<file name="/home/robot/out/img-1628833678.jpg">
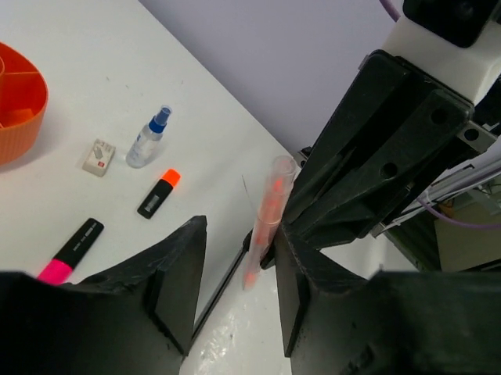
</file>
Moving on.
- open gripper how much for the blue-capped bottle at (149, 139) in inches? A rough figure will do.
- 1 in
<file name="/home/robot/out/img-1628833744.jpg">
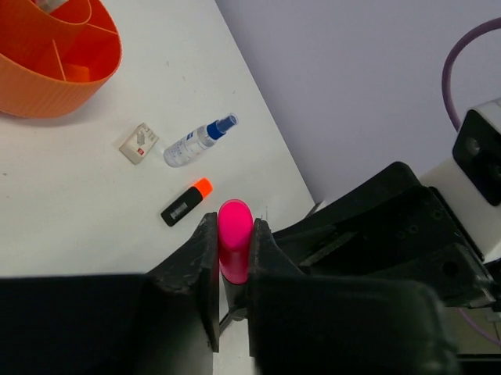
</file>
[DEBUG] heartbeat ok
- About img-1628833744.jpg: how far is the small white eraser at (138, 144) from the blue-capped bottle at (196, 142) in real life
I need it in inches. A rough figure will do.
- 3 in
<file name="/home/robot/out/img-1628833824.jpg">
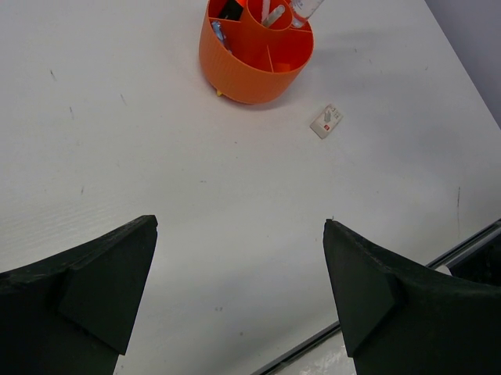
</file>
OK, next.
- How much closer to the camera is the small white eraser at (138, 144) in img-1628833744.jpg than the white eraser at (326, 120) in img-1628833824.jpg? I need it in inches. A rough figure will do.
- 3 in
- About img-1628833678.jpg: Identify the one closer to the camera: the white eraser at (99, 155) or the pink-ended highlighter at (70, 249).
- the pink-ended highlighter
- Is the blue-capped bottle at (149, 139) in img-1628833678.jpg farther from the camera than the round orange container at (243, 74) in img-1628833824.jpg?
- yes
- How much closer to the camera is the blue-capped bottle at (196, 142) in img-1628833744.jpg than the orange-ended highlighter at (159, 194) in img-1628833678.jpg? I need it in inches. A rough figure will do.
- 3 in
